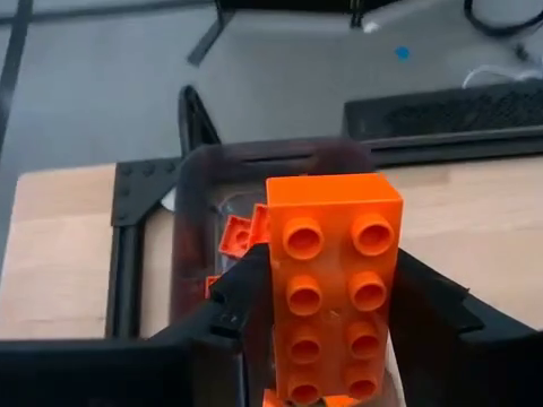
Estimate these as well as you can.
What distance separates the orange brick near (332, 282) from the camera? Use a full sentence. Seen from the camera, the orange brick near (332, 282) lies at a depth of 90 mm.
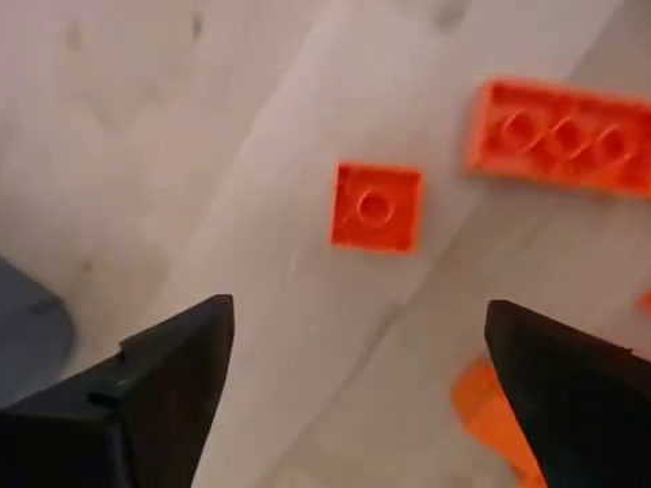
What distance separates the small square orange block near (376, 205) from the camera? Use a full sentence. Seen from the camera, the small square orange block near (376, 205) lies at a depth of 160 mm.
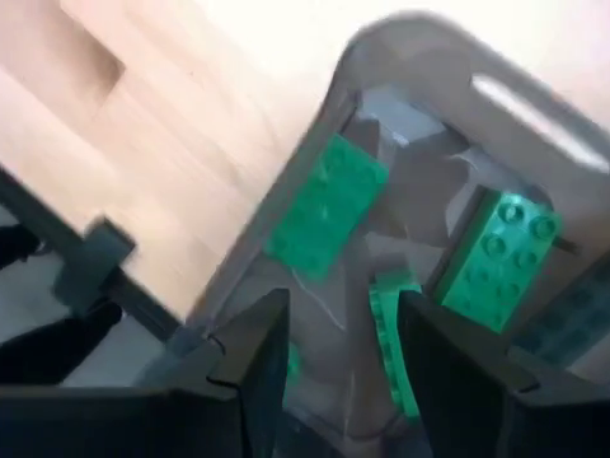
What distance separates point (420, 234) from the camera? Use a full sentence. Seen from the camera, point (420, 234) lies at a depth of 214 mm.
